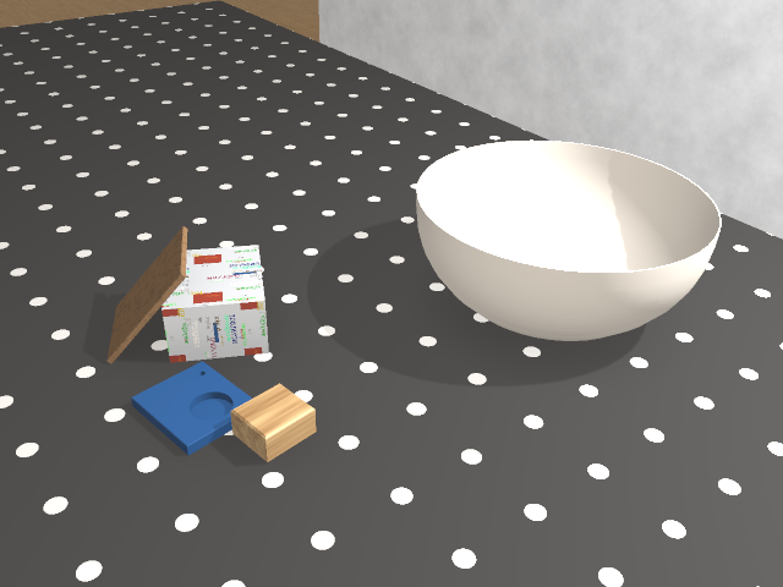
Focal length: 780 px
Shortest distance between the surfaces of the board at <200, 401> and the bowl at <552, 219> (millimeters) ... 163
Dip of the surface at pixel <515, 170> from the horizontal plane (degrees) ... 79
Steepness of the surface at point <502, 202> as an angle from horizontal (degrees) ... 59
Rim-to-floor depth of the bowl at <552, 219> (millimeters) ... 94
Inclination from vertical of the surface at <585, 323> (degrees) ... 25
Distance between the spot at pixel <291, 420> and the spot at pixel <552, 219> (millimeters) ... 342
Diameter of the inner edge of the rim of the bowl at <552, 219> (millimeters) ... 228
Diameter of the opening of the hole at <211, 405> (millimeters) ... 29
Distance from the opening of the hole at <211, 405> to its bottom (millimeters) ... 6
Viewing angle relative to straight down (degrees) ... 57
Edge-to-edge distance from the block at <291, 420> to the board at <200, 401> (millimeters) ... 5
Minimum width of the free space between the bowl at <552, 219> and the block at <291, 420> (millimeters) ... 141
